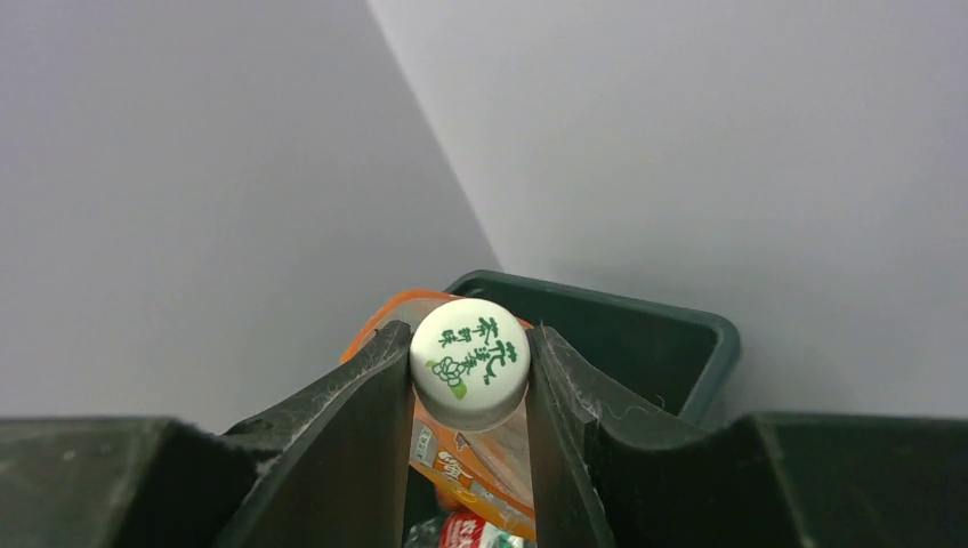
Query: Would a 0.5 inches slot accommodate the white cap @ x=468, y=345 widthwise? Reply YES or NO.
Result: NO
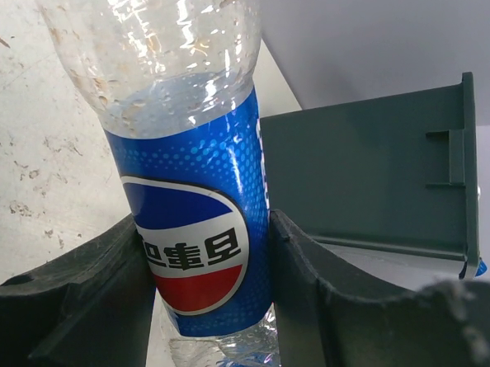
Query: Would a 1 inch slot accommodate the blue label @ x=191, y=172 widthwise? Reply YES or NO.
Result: NO
